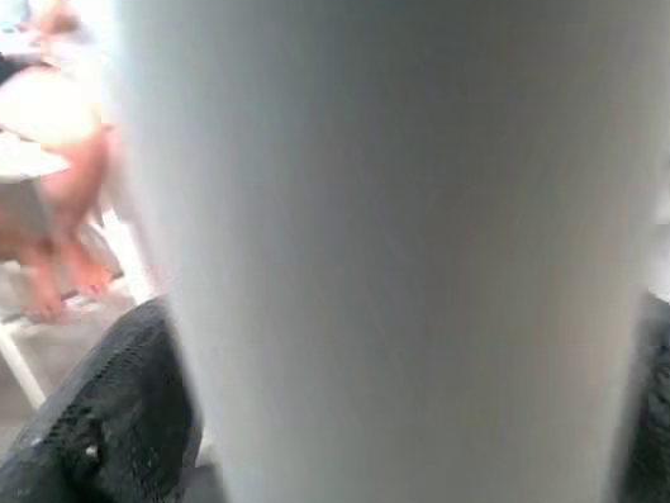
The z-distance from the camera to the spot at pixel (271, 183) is 0.045 metres.
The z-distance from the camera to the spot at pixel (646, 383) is 0.062 metres.
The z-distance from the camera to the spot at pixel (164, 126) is 0.047 metres.
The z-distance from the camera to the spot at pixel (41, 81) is 0.897 metres.
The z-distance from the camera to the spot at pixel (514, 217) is 0.045 metres.
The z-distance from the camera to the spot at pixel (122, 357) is 0.066 metres.
